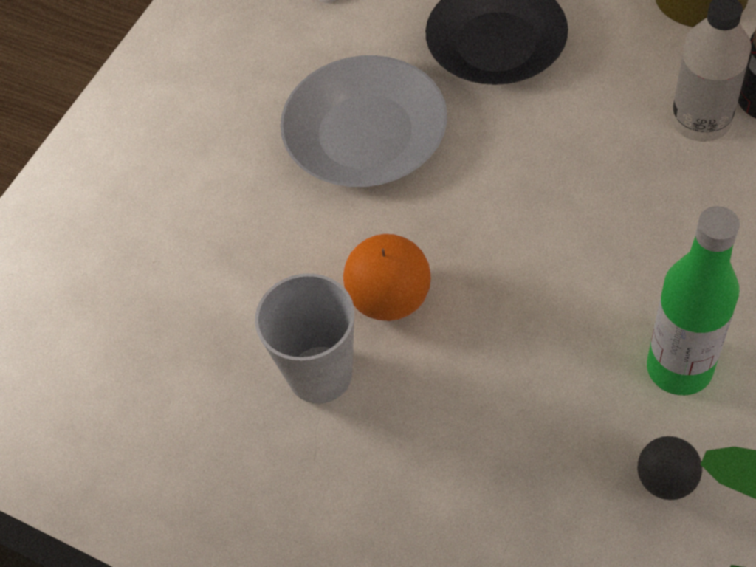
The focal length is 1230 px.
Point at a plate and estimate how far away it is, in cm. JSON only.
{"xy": [496, 38], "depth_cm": 133.5}
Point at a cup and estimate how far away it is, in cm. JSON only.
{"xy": [309, 331], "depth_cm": 113.3}
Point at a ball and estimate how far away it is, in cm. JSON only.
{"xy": [669, 468], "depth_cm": 101.4}
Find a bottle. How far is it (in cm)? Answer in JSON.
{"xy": [696, 308], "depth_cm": 98.0}
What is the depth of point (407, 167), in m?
1.235
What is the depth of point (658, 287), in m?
1.162
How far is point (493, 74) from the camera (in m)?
1.302
